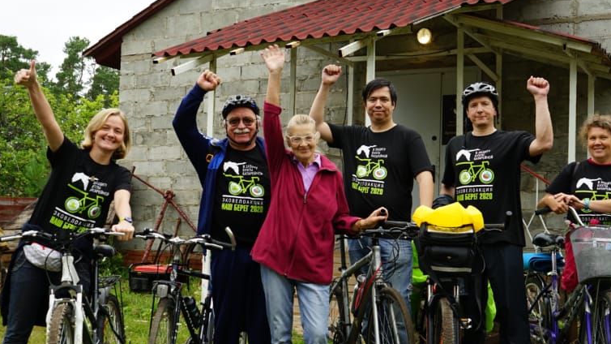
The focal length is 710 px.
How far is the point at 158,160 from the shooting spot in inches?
424

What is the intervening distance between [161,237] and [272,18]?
20.7 feet

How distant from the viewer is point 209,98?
9.25 m

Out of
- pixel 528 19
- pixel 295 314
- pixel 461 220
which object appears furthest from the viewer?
pixel 528 19

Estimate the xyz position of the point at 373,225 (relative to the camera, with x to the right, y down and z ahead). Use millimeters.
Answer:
(377, 300, 3925)

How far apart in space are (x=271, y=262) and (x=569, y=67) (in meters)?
5.85

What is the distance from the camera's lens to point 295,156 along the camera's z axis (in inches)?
159

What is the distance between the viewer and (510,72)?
28.9 ft

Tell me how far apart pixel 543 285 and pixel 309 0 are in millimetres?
6493

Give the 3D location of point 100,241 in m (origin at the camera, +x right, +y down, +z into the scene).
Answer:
(-1.15, 0.39, 3.94)

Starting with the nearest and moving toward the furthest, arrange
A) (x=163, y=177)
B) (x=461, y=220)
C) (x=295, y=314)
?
(x=461, y=220) < (x=295, y=314) < (x=163, y=177)

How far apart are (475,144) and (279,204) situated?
1.32 m

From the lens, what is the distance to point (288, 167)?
13.3ft

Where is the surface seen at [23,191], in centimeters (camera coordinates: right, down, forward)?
(-845, 57, 2122)

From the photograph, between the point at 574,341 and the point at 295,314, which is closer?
the point at 574,341

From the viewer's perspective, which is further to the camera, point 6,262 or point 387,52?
point 387,52

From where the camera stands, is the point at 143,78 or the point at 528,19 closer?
the point at 528,19

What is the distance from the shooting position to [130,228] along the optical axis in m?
3.52

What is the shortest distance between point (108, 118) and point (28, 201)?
9.32 m

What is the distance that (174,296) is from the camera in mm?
3897

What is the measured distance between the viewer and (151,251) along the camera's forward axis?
10.4 metres

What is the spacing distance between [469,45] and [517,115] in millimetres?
1126

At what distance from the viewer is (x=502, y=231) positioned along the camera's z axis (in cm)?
419
